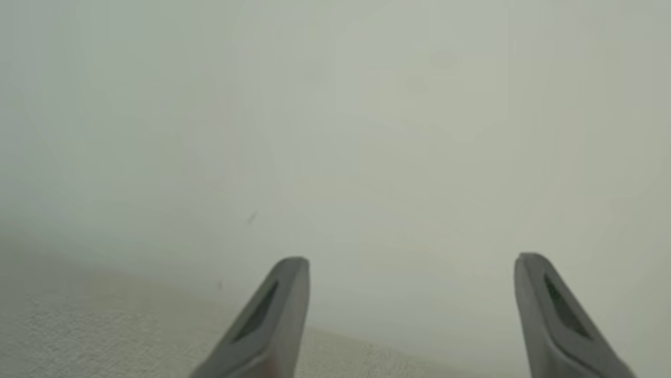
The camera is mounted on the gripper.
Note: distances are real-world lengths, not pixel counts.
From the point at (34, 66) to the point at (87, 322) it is thirty-four centimetres.
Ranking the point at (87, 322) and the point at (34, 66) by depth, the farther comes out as the point at (34, 66).
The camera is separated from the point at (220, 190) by fifty-seven centimetres.
